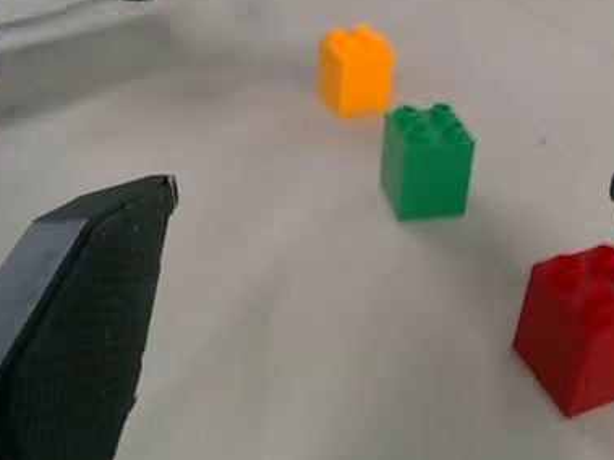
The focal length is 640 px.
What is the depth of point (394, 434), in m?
0.188
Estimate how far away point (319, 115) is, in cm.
35.5
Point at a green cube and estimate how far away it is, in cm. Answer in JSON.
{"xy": [430, 148], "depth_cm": 26.1}
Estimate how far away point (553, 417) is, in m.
0.196
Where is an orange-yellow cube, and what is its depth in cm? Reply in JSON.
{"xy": [357, 55], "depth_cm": 33.3}
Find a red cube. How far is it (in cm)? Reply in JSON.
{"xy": [588, 339], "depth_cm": 18.0}
